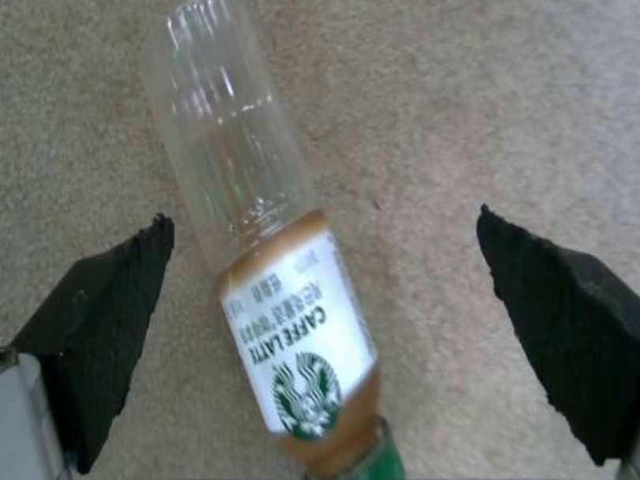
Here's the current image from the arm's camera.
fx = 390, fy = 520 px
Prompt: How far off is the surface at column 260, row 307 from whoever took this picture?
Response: about 5.5 inches

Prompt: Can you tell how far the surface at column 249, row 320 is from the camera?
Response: about 5.5 inches

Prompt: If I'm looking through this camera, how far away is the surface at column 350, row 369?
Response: about 5.6 inches

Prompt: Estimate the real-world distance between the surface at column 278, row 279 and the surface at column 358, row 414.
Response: about 1.9 inches

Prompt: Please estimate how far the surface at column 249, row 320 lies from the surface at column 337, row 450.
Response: about 1.9 inches

